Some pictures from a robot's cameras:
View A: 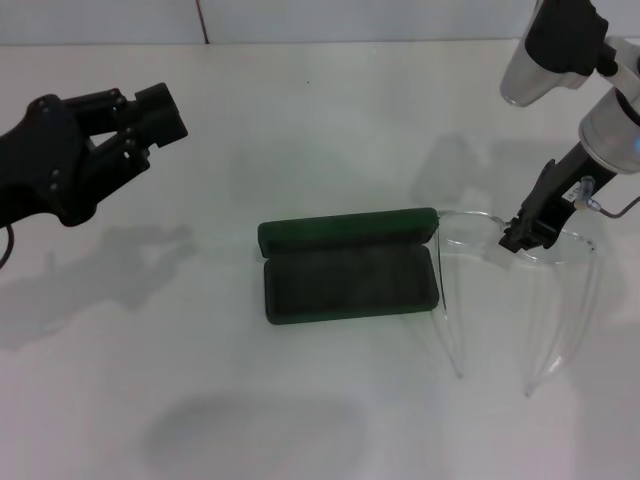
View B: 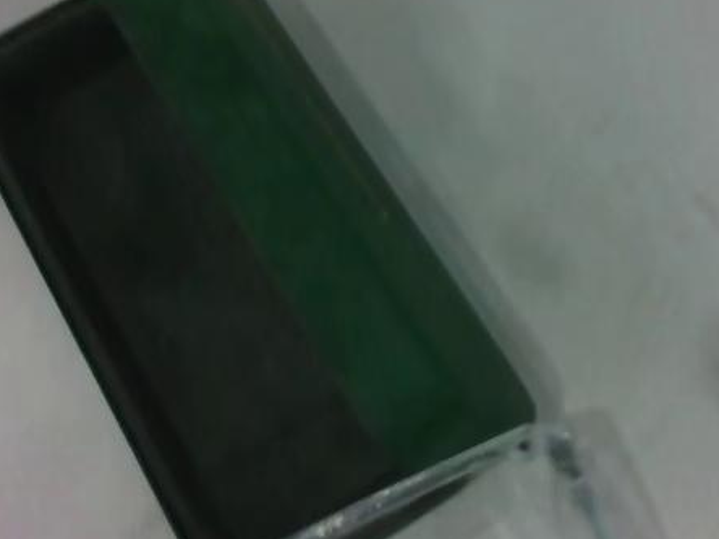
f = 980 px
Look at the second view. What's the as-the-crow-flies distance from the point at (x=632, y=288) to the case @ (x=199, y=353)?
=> roughly 0.108m
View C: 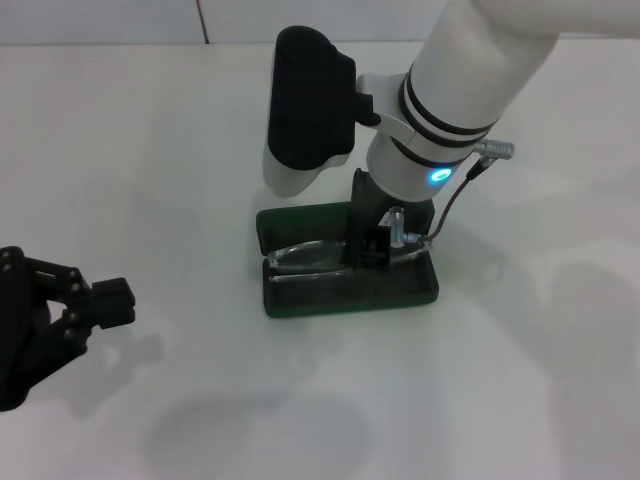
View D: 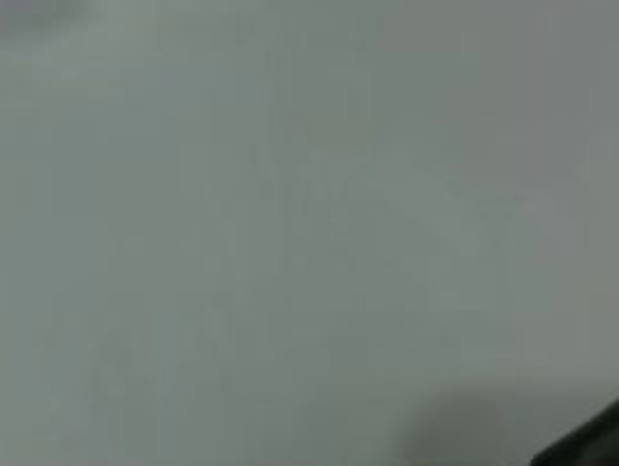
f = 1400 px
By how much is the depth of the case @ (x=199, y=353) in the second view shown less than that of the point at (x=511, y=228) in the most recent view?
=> 0.037m
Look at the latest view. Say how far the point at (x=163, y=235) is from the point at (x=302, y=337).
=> roughly 0.033m
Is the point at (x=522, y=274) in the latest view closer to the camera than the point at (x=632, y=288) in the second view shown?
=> no
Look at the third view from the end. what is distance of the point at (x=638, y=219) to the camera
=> roughly 0.245m
